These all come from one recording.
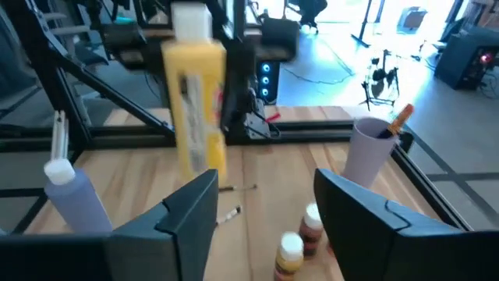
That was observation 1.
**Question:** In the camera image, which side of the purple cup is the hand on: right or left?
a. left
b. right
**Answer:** a. left

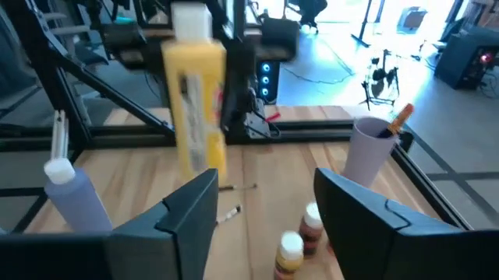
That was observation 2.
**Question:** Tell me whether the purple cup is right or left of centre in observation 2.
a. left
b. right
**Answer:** b. right

